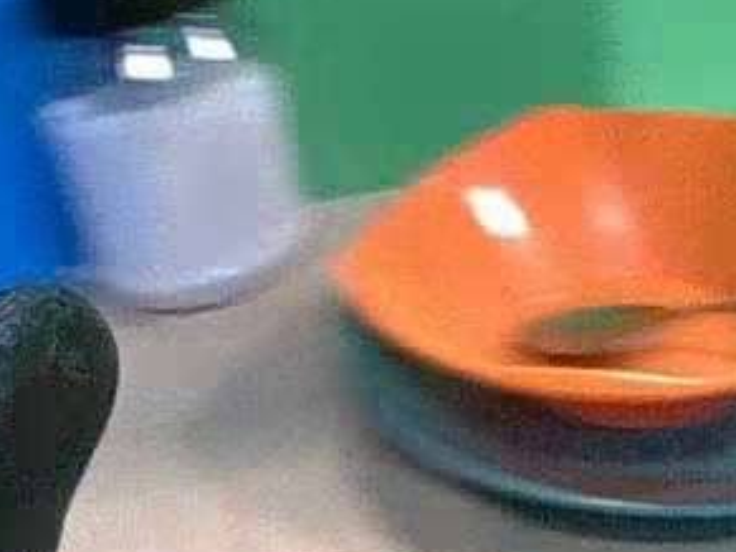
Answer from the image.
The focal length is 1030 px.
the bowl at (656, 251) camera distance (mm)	383
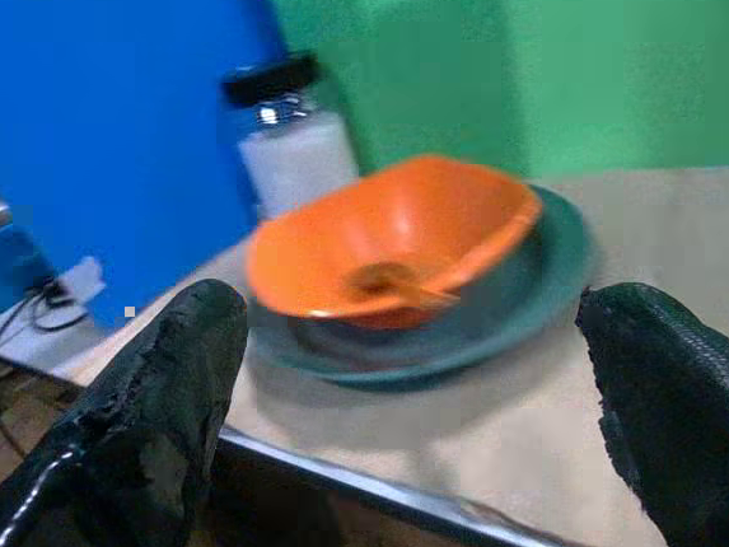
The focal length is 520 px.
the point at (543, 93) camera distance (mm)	406
